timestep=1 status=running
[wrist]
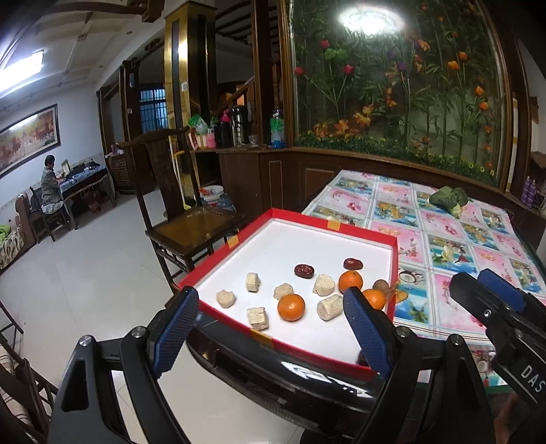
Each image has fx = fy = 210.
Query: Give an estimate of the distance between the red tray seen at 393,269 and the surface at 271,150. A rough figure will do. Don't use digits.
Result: one hundred forty-five centimetres
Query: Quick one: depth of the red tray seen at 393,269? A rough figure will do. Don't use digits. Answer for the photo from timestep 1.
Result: twenty-eight centimetres
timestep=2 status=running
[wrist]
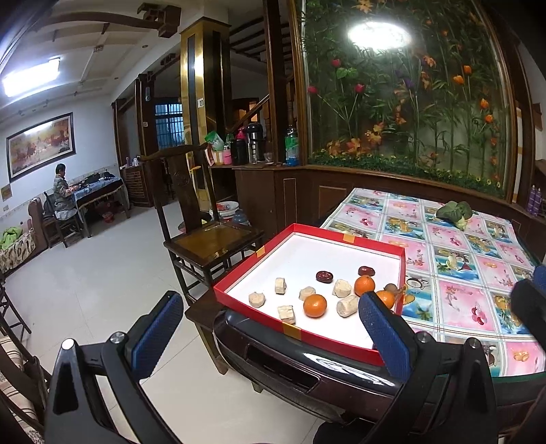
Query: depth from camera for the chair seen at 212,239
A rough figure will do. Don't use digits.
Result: one hundred eleven centimetres
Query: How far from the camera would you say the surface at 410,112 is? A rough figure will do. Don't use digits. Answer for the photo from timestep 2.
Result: one hundred eight centimetres
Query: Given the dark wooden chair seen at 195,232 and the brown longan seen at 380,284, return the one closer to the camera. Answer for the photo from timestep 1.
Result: the brown longan
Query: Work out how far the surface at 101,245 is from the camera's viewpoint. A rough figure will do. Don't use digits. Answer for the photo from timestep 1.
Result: one hundred eighty centimetres
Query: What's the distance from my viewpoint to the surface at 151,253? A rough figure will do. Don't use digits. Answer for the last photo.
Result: one hundred ninety-three centimetres
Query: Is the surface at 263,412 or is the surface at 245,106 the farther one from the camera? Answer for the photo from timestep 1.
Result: the surface at 245,106
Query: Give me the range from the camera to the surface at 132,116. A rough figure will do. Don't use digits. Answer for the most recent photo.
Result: three hundred seven centimetres
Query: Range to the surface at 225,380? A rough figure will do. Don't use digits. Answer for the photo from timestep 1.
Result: twenty-two centimetres
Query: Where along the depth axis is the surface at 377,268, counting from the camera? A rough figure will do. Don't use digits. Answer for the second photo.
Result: thirty-six centimetres
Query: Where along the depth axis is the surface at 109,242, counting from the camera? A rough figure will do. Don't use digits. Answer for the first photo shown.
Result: one hundred eighty-six centimetres
